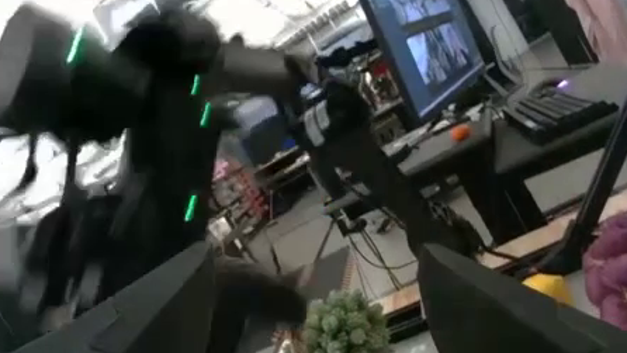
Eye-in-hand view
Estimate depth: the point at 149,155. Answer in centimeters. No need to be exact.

The depth is 25 cm.

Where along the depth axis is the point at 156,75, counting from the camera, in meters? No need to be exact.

Looks like 0.26 m.

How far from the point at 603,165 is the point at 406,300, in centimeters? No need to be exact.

~37 cm

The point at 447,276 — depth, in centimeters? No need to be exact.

9 cm or so.

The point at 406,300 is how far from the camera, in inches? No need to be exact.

Its depth is about 32 in.

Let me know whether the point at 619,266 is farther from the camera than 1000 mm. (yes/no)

No

